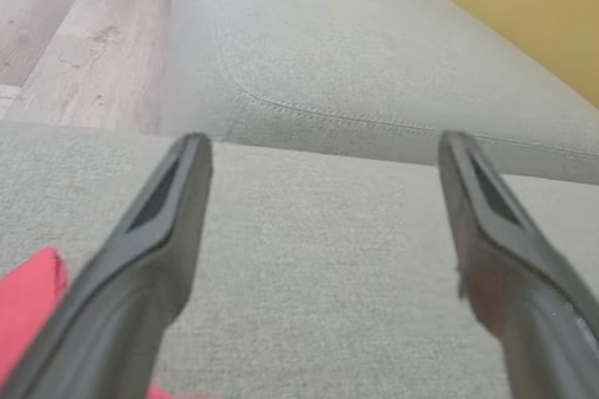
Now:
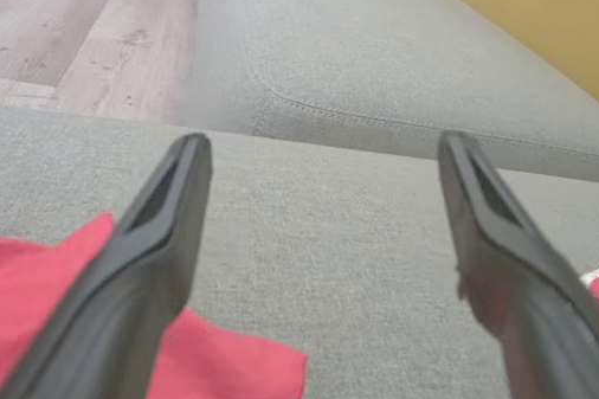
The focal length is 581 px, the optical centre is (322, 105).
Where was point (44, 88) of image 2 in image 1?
[9, 88]
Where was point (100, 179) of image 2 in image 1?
[49, 200]
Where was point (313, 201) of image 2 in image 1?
[291, 218]
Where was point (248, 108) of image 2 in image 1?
[221, 110]
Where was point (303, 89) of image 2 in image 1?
[280, 89]
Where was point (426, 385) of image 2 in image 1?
out of view
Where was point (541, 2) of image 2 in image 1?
out of view
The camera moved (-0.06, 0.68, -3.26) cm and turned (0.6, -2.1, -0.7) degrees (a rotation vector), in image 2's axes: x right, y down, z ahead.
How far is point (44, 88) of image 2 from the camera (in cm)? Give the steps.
Match in image 1: (9, 88)
Lens distortion: small
With the camera's turn undone = (9, 88) rotated by (-0.6, 2.1, 0.7) degrees = (36, 91)
Disparity in x = 36 - 44 = -8 px, too small to triangulate
Depth by eye ≈ 112.6 cm
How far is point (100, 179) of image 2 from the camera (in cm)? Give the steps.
Match in image 1: (49, 200)
Lens distortion: small
With the camera's turn undone = (49, 200) rotated by (-0.6, 2.1, 0.7) degrees = (73, 201)
Disparity in x = 73 - 100 = -27 px
Pixels from centre = 73 - 322 = -249 px
Depth = (focal length · move right - pixels from centre · move ahead) / disparity = (581 · (-0.06) - (-249) · (-3.26)) / (-27) = (-34.86 - 811.74) / (-27) = -846.6 / (-27) = 31.4 cm
